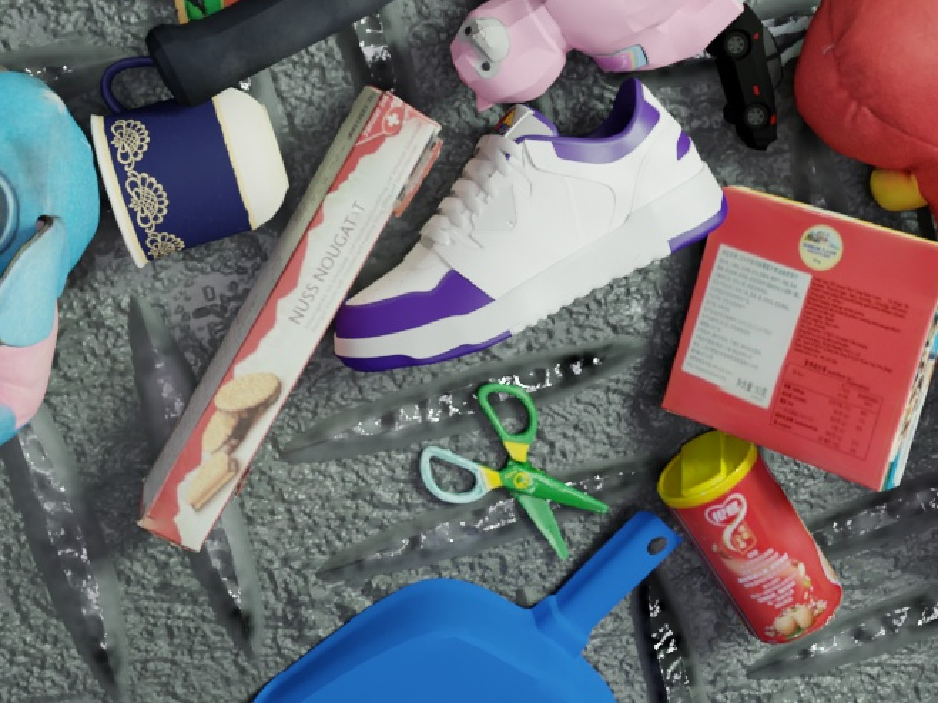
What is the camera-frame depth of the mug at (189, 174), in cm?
71.5
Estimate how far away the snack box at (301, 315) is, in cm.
74.0
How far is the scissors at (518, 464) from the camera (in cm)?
81.1
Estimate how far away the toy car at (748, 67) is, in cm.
78.6
